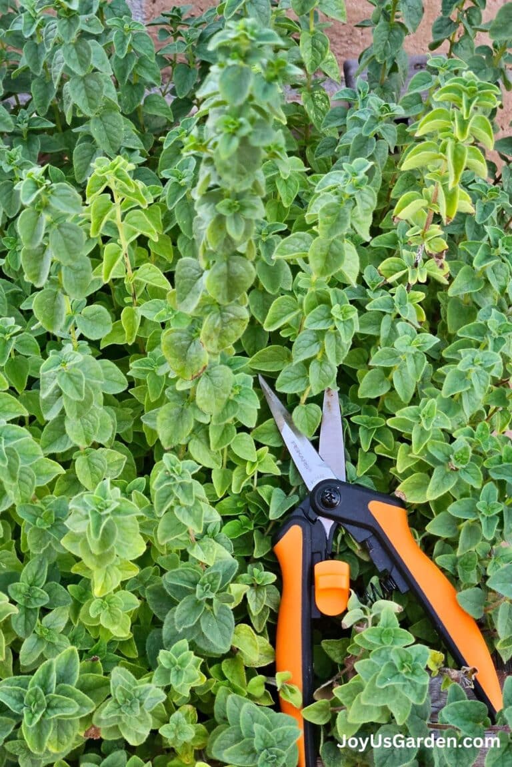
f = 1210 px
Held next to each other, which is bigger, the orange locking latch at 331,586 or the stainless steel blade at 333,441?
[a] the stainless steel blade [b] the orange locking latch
a
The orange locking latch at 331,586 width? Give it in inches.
0.6 inches
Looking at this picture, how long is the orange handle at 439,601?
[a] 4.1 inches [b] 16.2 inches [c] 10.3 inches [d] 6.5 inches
a
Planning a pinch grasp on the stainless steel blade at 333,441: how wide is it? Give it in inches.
0.4 inches
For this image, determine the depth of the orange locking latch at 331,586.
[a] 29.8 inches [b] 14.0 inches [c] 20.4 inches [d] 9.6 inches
c
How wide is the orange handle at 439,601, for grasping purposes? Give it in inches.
0.6 inches
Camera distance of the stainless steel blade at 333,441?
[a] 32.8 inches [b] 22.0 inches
b
